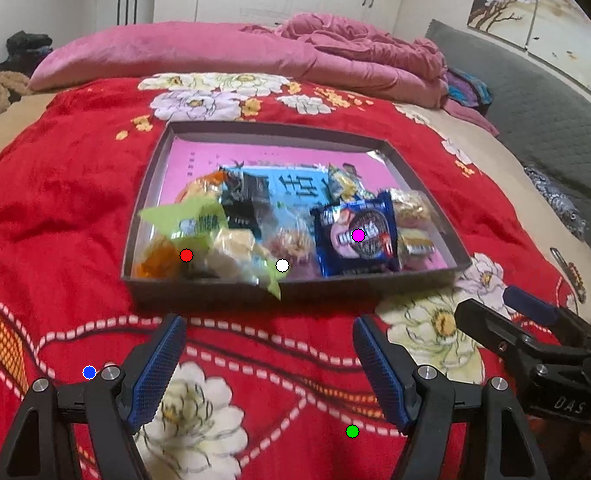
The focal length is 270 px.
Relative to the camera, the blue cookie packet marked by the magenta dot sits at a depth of twenty centimetres.
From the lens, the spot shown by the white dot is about eighteen centimetres away.
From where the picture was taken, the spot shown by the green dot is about fourteen centimetres away.
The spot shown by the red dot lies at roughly fifteen centimetres from the camera.
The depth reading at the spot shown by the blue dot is eleven centimetres.
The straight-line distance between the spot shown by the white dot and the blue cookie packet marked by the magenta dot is six centimetres.
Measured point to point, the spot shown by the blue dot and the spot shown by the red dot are ten centimetres apart.
